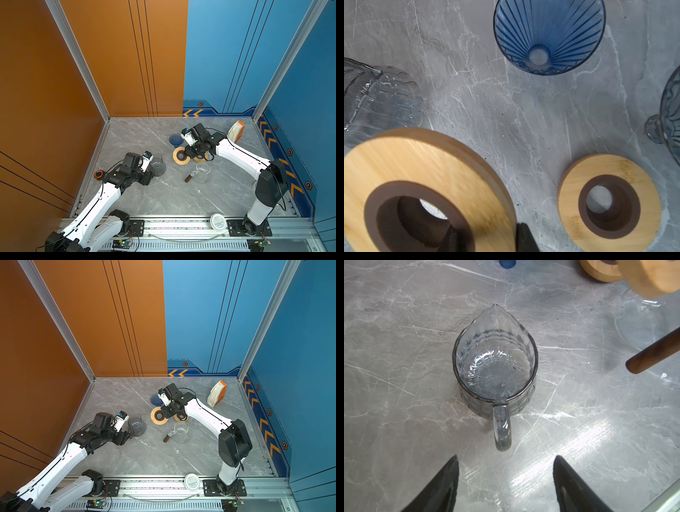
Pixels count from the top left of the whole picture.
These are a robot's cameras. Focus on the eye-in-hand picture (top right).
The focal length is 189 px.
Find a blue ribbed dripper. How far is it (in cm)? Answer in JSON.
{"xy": [549, 19], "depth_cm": 20.5}
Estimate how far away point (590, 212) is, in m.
0.209
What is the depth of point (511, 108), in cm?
24.2
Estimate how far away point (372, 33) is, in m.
0.276
